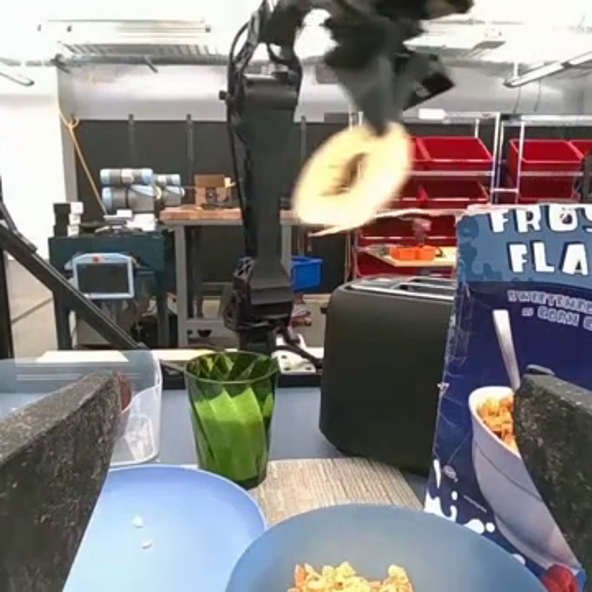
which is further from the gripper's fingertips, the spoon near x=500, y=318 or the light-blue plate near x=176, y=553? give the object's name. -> the light-blue plate
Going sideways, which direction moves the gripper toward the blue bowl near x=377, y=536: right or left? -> right
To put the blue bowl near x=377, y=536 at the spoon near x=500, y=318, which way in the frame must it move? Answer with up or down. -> up
